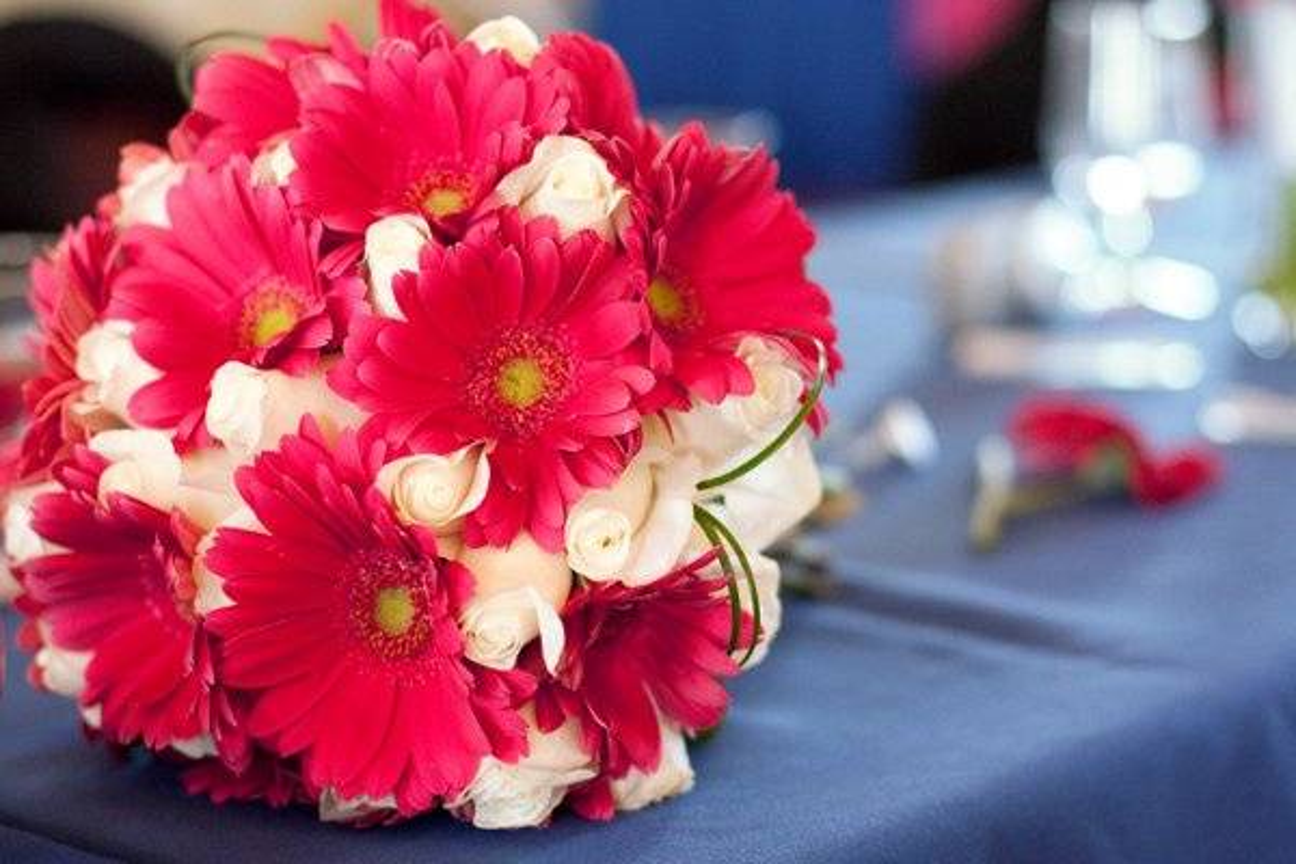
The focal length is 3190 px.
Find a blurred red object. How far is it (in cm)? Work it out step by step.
Position in the image: (1107, 452)
Edge pixels: (1011, 420), (1212, 484)
Size in pixels = √((1212 − 1011)² + (484 − 420)²) = 211 px
Physical size ≈ 8.3 cm
Distance from the camera = focal length × physical size / size in pixels = 3190 × 8.3 / 211 = 125.5 cm
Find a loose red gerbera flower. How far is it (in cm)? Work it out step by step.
Position in the image: (355, 633)
Edge pixels: (264, 456), (441, 793)
Size in pixels = √((441 − 264)² + (793 − 456)²) = 381 px
Physical size ≈ 10.0 cm
Distance from the camera = focal length × physical size / size in pixels = 3190 × 10.0 / 381 = 83.7 cm
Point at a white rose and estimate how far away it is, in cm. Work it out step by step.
Position in the image: (271, 407)
Edge pixels: (208, 409), (355, 407)
Size in pixels = √((355 − 208)² + (409 − 407)²) = 147 px
Physical size ≈ 3.9 cm
Distance from the camera = focal length × physical size / size in pixels = 3190 × 3.9 / 147 = 84.6 cm
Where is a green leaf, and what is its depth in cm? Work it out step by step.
Position in the image: (731, 577)
Edge pixels: (705, 508), (750, 659)
Size in pixels = √((750 − 705)² + (659 − 508)²) = 158 px
Physical size ≈ 4.3 cm
Distance from the camera = focal length × physical size / size in pixels = 3190 × 4.3 / 158 = 86.8 cm
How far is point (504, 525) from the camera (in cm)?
83.3
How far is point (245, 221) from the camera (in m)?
0.87
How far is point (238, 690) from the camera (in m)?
0.85
